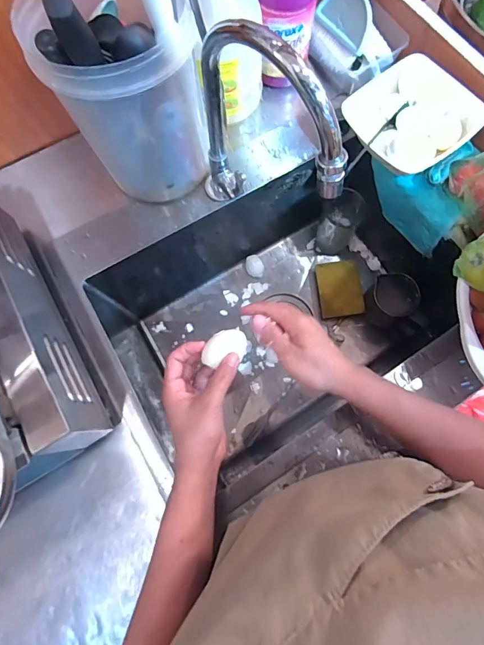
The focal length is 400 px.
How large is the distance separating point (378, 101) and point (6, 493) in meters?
0.601

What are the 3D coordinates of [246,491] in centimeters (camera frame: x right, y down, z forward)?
(0.8, 18.1, 48.2)

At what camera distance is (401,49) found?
53.3cm

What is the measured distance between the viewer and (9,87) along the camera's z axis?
48.2 cm

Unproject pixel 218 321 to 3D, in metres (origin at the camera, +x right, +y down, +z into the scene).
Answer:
(-0.038, -0.009, 0.733)

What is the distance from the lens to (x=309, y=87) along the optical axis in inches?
10.55

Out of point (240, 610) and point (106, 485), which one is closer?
point (240, 610)

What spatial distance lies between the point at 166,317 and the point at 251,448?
0.262 m

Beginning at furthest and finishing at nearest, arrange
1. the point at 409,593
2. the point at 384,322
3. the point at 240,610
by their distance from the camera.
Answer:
the point at 384,322, the point at 240,610, the point at 409,593

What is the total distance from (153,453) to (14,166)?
1.468 feet

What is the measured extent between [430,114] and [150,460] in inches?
22.68

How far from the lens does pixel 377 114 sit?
1.736 feet

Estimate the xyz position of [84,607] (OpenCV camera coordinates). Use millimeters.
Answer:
(-151, 273, 460)

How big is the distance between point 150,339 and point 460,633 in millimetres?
601

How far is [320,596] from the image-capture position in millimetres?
222

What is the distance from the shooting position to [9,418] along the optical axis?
0.376 metres

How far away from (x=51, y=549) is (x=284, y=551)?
12.64 inches

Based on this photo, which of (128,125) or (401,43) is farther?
(401,43)

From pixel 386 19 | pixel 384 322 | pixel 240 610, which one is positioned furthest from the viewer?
pixel 384 322

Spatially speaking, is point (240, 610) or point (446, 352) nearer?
point (240, 610)

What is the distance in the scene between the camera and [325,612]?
8.42 inches

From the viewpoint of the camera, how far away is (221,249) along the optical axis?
75.2 cm

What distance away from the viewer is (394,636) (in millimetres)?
184
